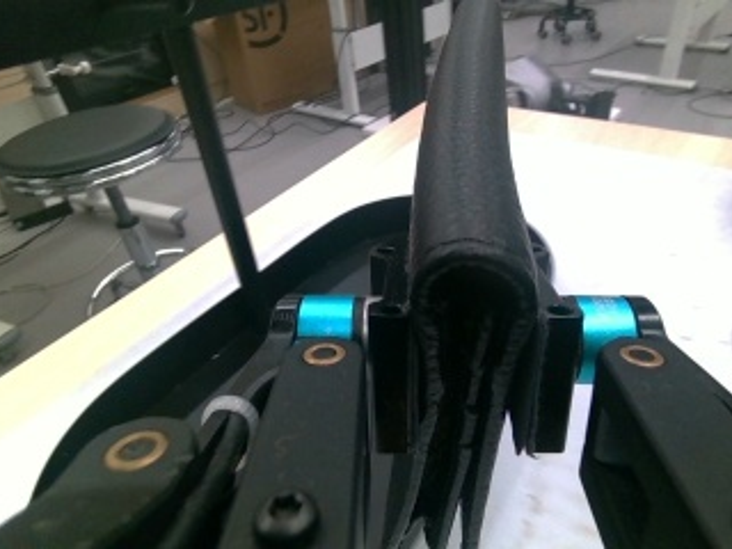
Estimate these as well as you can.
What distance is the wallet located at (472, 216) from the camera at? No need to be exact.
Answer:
about 77 millimetres
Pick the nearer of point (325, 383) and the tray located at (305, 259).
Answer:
point (325, 383)
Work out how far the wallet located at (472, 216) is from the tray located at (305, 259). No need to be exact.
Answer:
about 254 millimetres
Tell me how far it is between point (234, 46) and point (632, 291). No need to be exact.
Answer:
about 2430 millimetres
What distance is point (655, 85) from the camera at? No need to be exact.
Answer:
about 2330 millimetres
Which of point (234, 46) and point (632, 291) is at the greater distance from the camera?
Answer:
point (234, 46)
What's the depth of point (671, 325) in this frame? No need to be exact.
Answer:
about 266 millimetres
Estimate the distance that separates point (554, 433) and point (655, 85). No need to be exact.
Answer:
about 2817 millimetres
